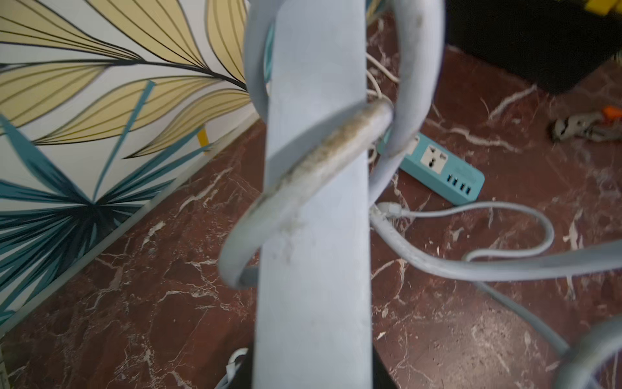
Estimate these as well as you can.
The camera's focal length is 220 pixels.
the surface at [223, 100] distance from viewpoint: 0.417m
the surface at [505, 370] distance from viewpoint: 0.277m
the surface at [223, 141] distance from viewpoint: 0.457m
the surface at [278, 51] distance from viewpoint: 0.063m
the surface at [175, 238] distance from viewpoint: 0.386m
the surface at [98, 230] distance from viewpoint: 0.404m
